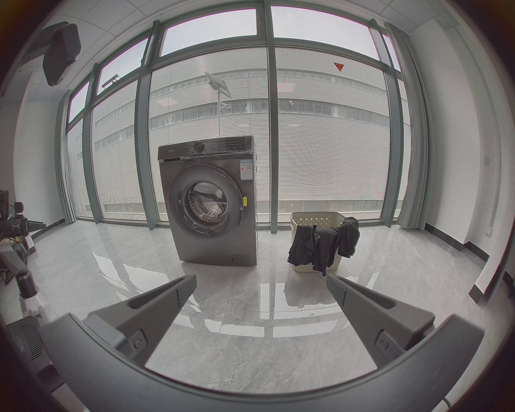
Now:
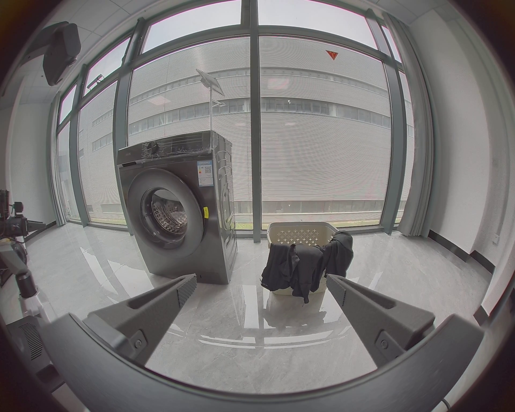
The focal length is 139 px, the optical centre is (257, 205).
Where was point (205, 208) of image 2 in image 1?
[244, 197]
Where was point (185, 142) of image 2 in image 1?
[230, 144]
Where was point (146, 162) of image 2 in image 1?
[191, 159]
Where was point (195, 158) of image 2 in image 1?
[238, 157]
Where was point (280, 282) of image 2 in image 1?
[304, 257]
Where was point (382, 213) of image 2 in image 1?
[382, 208]
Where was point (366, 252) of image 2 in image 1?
[369, 241]
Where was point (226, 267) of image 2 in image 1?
[256, 250]
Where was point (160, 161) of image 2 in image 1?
[206, 158]
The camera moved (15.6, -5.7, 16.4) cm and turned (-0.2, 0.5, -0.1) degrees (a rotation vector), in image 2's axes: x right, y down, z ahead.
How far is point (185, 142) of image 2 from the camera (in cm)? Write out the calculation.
Match in image 1: (230, 144)
Lens distortion: too large to triangulate
Depth ~ 51.8 cm
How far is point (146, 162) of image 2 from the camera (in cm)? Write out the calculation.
Match in image 1: (191, 159)
Lens distortion: too large to triangulate
Depth ~ 54.0 cm
